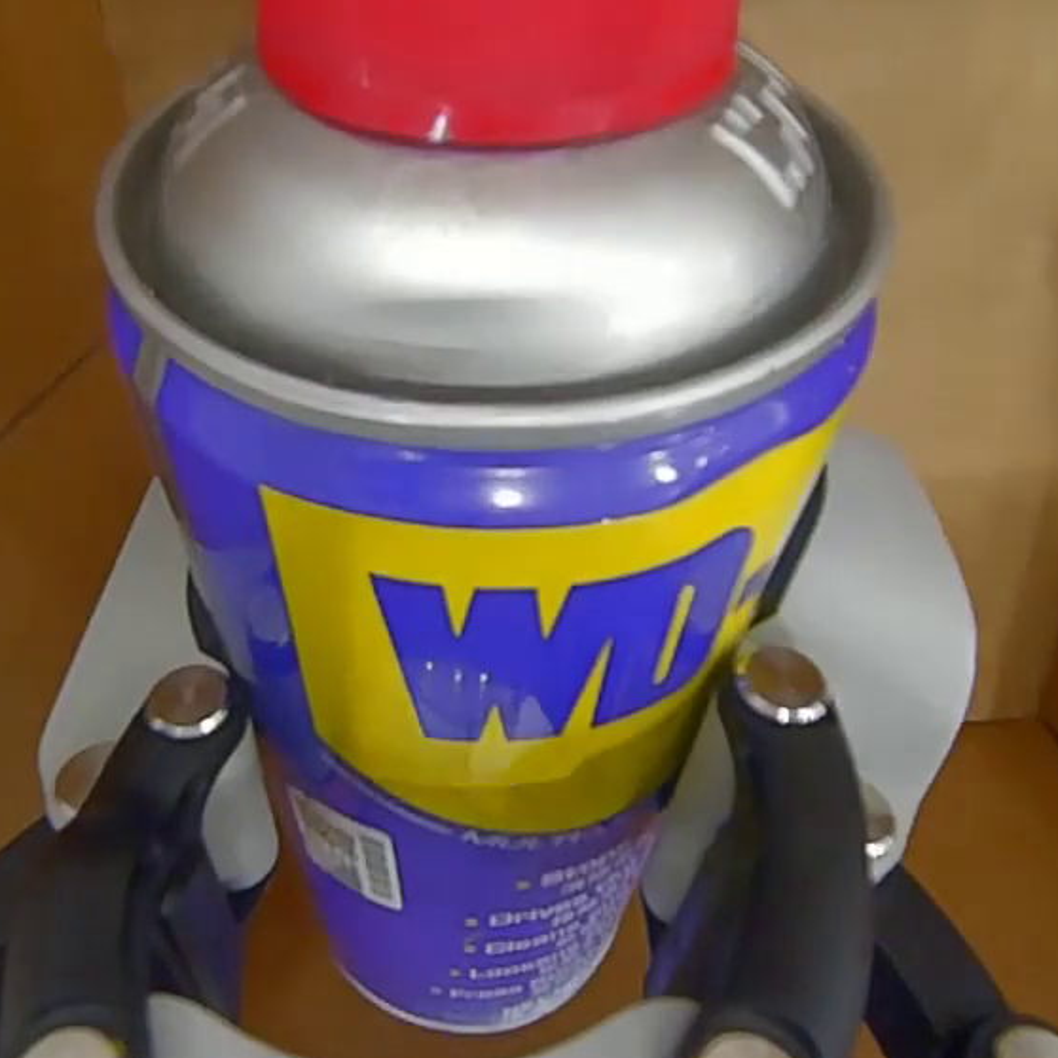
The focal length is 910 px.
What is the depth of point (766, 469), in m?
0.064
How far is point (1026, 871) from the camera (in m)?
0.214
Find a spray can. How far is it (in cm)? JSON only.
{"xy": [492, 319], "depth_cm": 5.7}
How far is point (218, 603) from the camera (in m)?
0.083
